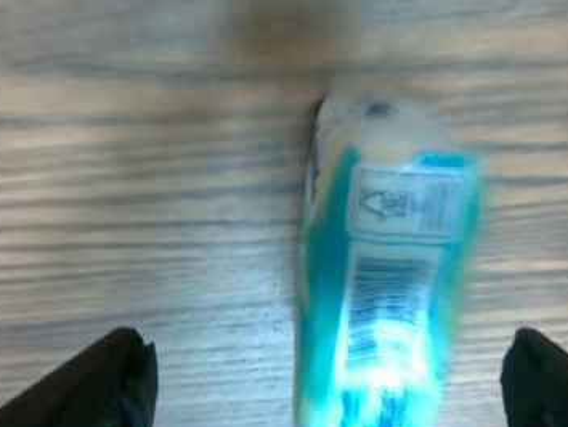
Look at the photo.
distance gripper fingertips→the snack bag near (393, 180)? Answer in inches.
Close to 1.5 inches.

